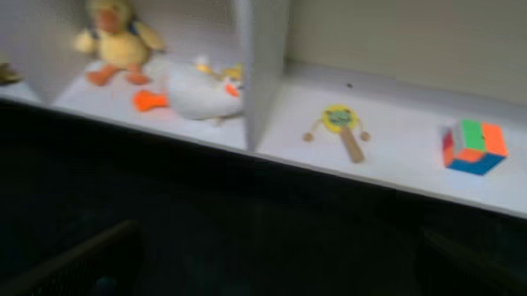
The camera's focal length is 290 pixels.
- Q: how far are the fingertips from the puzzle cube? Round it.
- Approximately 14 inches.
- how far forward must the claw go to be level with the cat rattle
Round it.
- Approximately 13 inches.
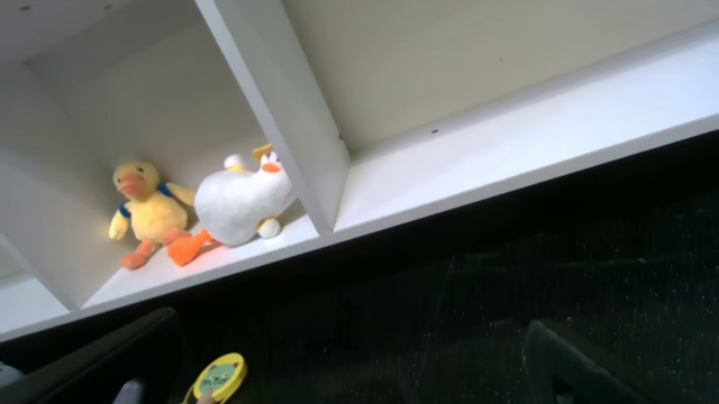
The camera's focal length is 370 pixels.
- Q: how far are the fingertips from the duck plush @ (243, 198)? Round it.
- Approximately 11 inches.
- how far forward must the claw go to be level with the yellow duck @ (153, 212)
Round it.
- Approximately 13 inches.
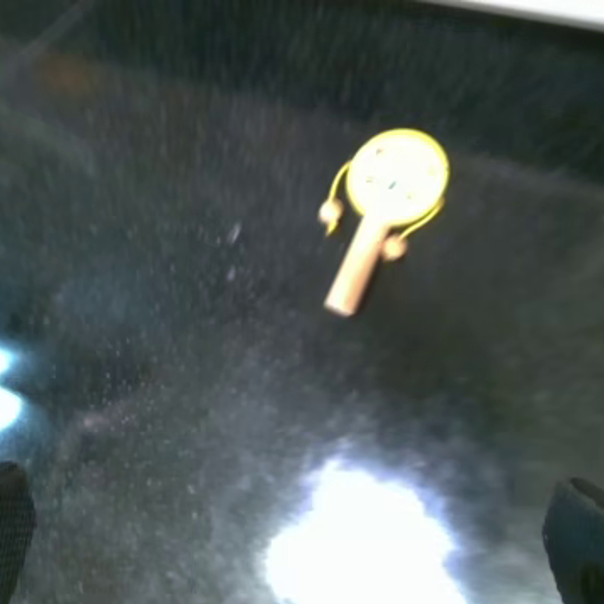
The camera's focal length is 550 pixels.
- Q: how far are the fingertips from the stick handle? Round it.
- Approximately 8 inches.
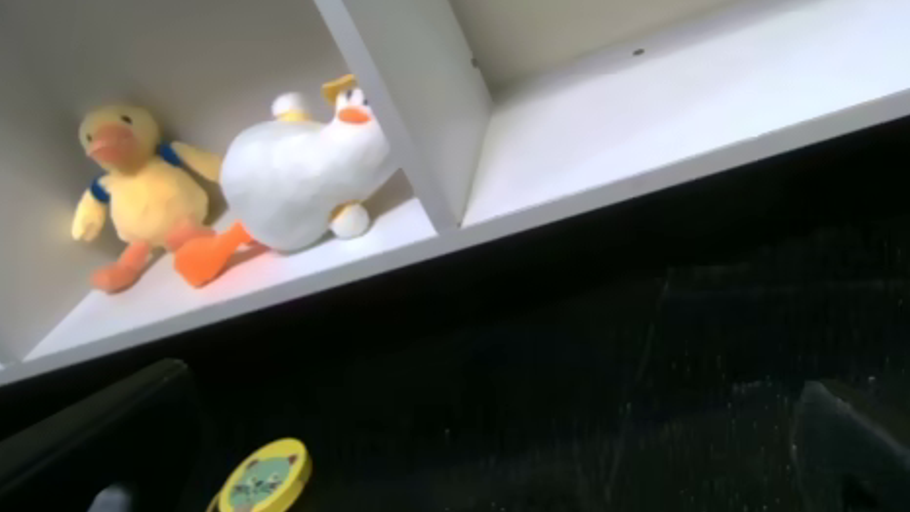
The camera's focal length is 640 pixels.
- Q: how far are the fingertips from the yellow duck plush @ (145, 192)? Round it.
- Approximately 17 inches.
